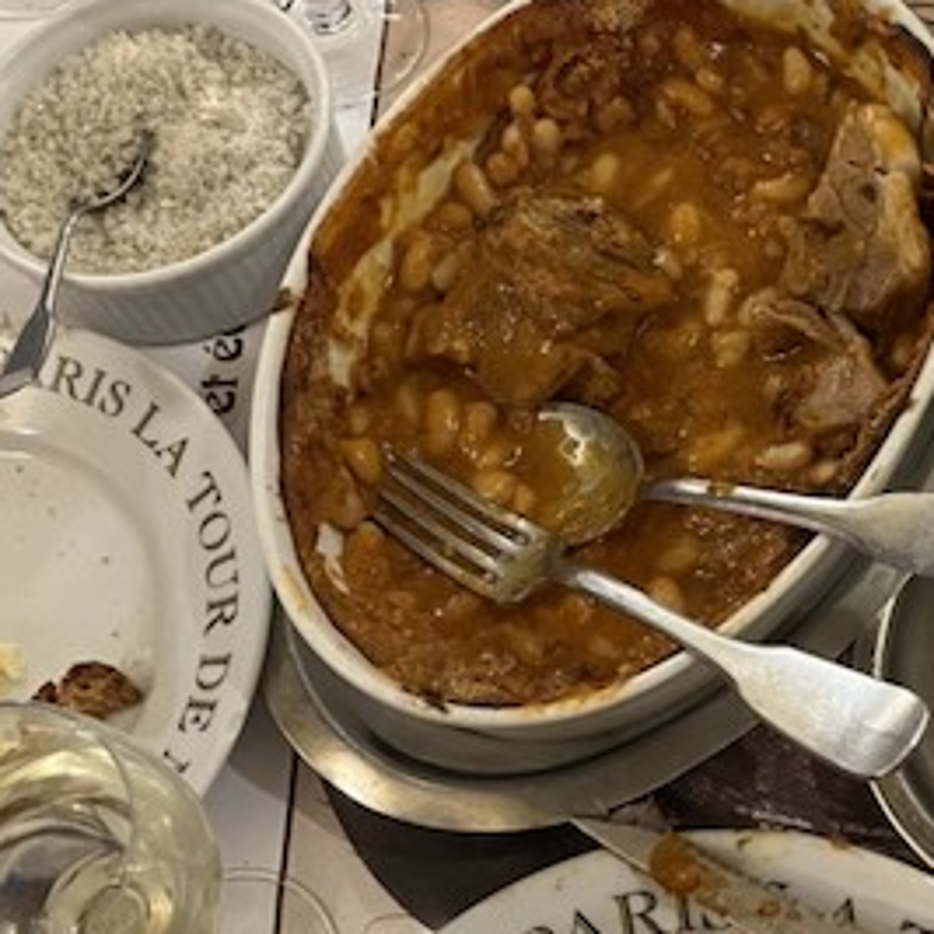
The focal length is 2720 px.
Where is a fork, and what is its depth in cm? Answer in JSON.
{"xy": [753, 669], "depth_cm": 75.8}
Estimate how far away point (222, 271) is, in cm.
87.0
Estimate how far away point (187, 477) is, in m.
0.841
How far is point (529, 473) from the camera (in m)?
0.849
